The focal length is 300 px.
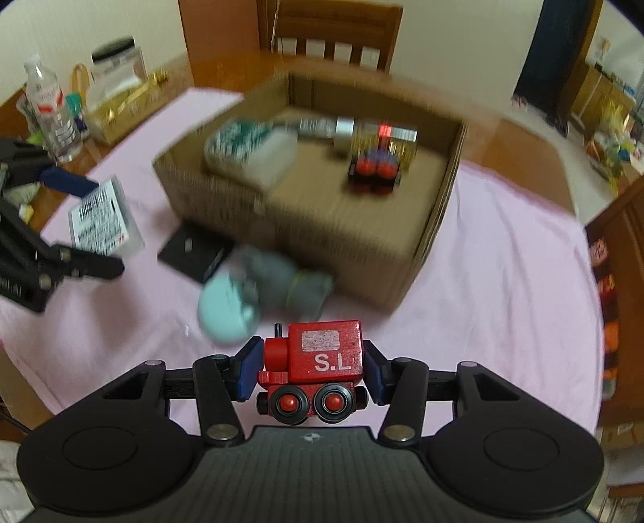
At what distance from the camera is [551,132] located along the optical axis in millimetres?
1973

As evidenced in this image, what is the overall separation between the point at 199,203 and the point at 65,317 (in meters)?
0.200

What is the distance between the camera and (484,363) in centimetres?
22.5

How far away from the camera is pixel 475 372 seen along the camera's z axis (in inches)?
3.21

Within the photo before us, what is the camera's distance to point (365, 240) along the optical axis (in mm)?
190

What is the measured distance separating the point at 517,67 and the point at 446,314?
6.641 feet

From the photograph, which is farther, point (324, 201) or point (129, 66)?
point (129, 66)

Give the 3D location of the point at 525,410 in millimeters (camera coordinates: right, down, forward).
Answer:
(53, 33, 55)

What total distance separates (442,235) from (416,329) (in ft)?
0.366

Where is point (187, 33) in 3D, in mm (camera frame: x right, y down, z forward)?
(-690, -1336, 1129)

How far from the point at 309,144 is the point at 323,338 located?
28.6 centimetres

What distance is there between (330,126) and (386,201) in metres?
0.133

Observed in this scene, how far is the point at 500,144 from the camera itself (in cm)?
40.1

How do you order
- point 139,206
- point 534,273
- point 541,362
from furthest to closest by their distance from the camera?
point 139,206, point 534,273, point 541,362

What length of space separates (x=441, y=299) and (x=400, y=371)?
18.3 centimetres

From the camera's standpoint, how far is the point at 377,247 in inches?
7.42

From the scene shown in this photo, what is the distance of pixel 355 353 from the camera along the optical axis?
4.95 inches

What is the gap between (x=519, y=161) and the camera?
0.382m

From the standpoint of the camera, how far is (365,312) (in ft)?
0.826

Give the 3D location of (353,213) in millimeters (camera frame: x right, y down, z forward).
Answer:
(40, -61, 288)

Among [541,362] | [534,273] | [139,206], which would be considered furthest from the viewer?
[139,206]

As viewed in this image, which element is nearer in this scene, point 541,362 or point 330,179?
point 541,362

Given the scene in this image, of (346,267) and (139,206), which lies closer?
(346,267)
